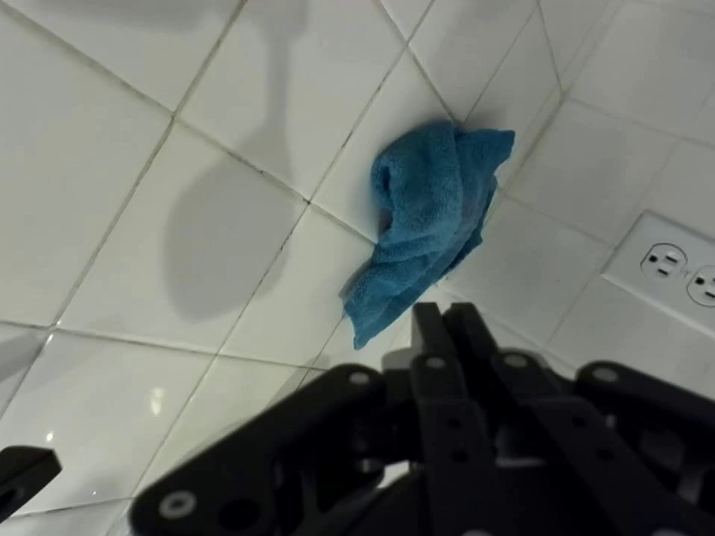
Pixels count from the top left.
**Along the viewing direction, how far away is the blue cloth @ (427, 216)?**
Approximately 37.4 centimeters

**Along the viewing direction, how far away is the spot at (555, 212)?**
Approximately 50.1 centimeters

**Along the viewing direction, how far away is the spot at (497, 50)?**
Approximately 40.8 centimeters

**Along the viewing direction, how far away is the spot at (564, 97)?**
Approximately 52.5 centimeters

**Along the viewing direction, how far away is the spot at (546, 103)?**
Approximately 51.0 centimeters

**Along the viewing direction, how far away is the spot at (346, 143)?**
Approximately 33.6 centimeters

